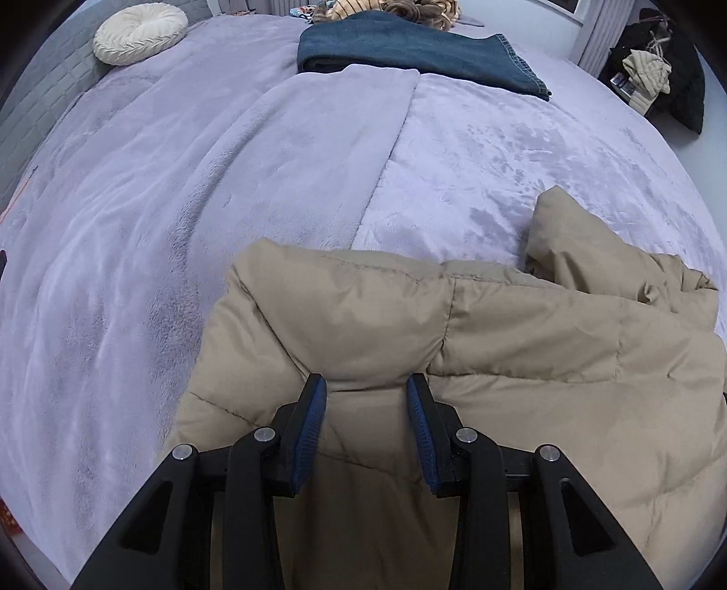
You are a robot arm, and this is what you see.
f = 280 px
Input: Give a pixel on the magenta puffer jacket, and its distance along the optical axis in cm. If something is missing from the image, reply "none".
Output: none
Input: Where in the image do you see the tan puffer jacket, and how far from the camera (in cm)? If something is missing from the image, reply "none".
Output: (522, 341), 9.7 centimetres
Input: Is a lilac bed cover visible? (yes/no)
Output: Yes
